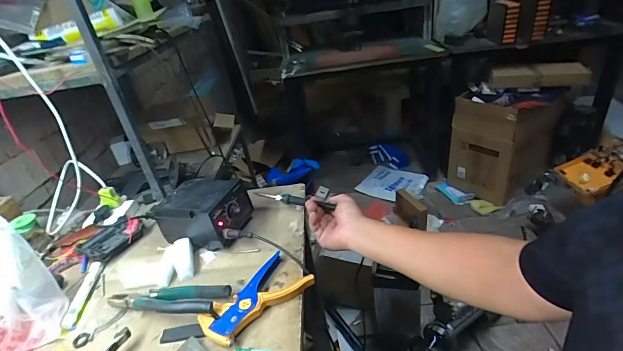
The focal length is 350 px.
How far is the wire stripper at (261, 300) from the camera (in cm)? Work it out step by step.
Opposite edges: (217, 343), (312, 274)
Actual size parallel to the image plane ≈ 17.6 cm
Apparent size = √((312 - 217)² + (343 - 274)²) = 117 px
Distance = focal length × actual size / apparent size = 350 × 17.6 / 117 = 52.6 cm
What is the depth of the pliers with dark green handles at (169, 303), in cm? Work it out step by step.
Opposite edges: (108, 298), (229, 297)
Actual size parallel to the image plane ≈ 18.7 cm
Apparent size = √((229 - 108)² + (298 - 297)²) = 121 px
Distance = focal length × actual size / apparent size = 350 × 18.7 / 121 = 54.1 cm
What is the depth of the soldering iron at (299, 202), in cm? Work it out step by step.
Opposite edges: (254, 192), (335, 208)
Actual size parallel to the image plane ≈ 16.6 cm
Apparent size = √((335 - 254)² + (208 - 192)²) = 83 px
Distance = focal length × actual size / apparent size = 350 × 16.6 / 83 = 70.0 cm
